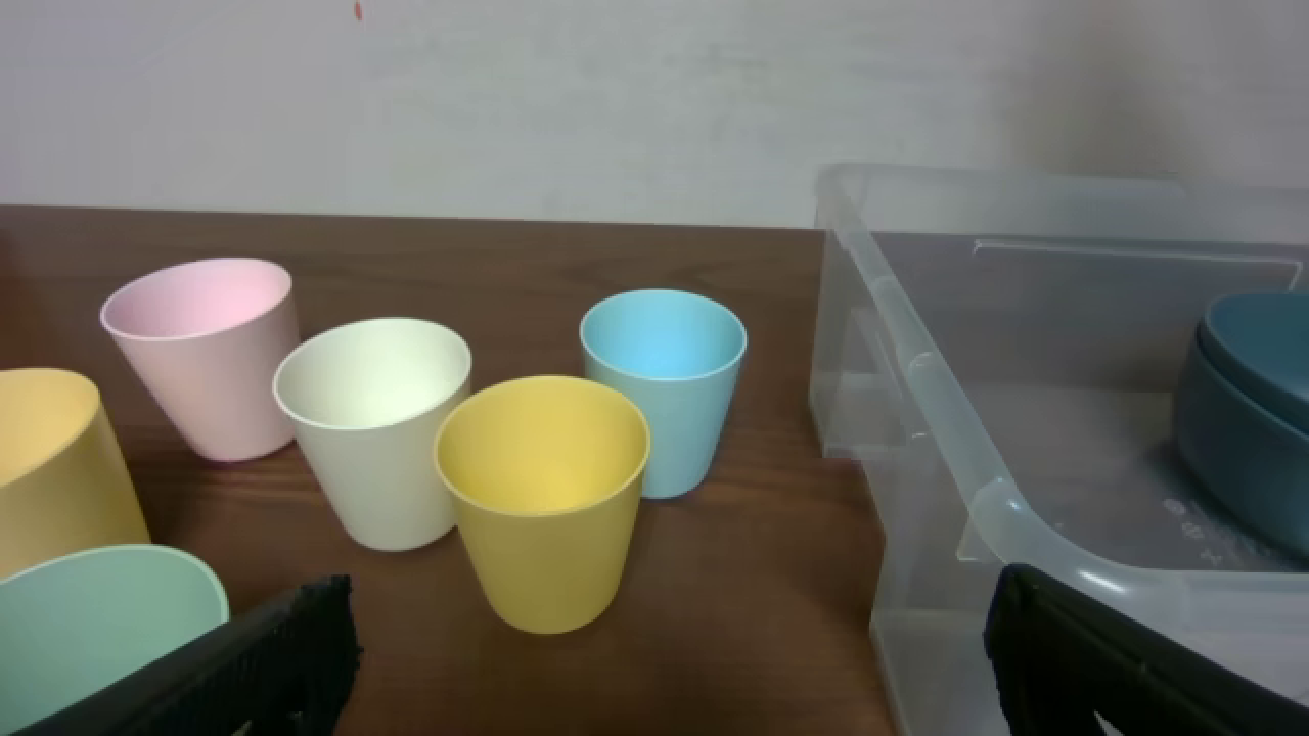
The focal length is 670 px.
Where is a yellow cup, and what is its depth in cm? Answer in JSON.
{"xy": [543, 442], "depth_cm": 27.9}
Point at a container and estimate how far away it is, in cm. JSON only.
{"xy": [1019, 287], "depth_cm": 37.6}
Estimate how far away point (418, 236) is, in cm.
56.5
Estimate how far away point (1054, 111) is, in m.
0.56
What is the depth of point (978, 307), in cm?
38.3
